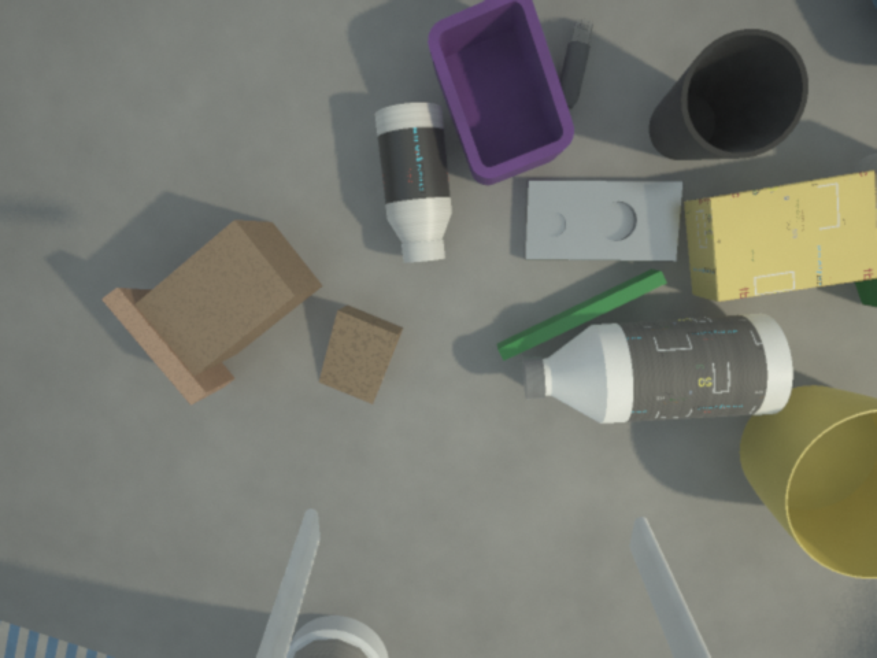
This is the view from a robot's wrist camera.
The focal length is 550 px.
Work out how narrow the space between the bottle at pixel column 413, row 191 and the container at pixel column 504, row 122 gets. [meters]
Approx. 0.004 m

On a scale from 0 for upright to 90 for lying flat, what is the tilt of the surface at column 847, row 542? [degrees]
Approx. 5 deg

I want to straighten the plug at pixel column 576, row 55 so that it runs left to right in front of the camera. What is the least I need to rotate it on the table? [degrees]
Approx. 79 deg

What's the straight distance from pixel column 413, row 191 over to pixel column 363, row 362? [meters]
Approx. 0.135 m

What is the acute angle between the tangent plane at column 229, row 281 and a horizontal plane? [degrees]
Approx. 0 deg

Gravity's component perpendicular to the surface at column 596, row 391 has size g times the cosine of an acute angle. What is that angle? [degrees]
Approx. 34 deg

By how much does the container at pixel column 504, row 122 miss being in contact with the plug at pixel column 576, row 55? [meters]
Approx. 0.005 m

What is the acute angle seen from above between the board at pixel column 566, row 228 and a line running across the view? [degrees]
Approx. 1 deg

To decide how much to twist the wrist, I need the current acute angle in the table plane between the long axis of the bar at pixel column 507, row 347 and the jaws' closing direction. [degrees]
Approx. 28 deg

